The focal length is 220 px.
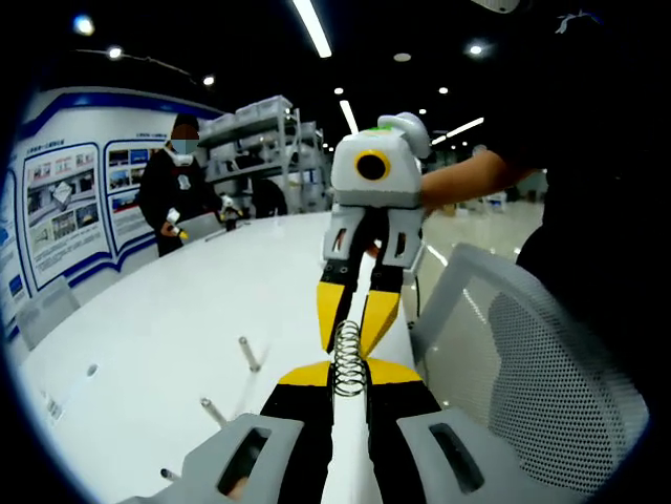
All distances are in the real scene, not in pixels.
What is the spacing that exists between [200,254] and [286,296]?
68.1 centimetres

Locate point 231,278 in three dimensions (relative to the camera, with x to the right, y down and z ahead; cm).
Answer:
(-32.7, 6.3, 59.4)

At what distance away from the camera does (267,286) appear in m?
0.540

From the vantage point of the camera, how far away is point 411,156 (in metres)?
0.157

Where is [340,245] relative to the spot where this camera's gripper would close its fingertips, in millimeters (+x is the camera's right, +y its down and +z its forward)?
(-5, -68, 65)

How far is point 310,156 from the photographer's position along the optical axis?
3138 mm

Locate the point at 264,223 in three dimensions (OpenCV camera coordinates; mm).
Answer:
(-543, -238, 1475)

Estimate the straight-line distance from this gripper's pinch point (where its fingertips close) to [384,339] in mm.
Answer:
230

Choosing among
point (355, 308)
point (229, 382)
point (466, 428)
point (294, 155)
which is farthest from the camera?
point (294, 155)

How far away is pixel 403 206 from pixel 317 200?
2.950 metres

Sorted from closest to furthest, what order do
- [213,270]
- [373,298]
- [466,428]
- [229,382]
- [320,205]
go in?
[466,428] → [373,298] → [229,382] → [213,270] → [320,205]

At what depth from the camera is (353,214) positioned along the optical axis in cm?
19.4

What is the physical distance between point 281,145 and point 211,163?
121.2 centimetres

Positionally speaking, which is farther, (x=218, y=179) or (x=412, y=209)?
(x=218, y=179)

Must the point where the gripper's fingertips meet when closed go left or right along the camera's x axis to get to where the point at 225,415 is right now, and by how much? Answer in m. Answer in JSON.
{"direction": "left", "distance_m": 0.147}

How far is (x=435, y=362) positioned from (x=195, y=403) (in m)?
0.340

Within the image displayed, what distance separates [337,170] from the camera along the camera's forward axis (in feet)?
0.569

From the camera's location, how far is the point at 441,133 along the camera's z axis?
4.668 meters

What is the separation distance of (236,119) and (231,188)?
3.489ft

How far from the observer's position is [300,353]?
1.021 feet

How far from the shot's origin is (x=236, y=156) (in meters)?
2.059

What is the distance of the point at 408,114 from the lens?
6.39 inches

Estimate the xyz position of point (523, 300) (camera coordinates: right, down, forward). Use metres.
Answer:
(0.180, 0.043, 0.163)

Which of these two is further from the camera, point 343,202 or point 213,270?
point 213,270

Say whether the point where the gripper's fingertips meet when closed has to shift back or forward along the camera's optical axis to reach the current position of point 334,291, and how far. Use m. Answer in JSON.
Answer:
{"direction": "forward", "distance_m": 0.036}

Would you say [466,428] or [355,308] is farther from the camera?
[355,308]

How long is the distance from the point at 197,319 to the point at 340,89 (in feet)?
14.744
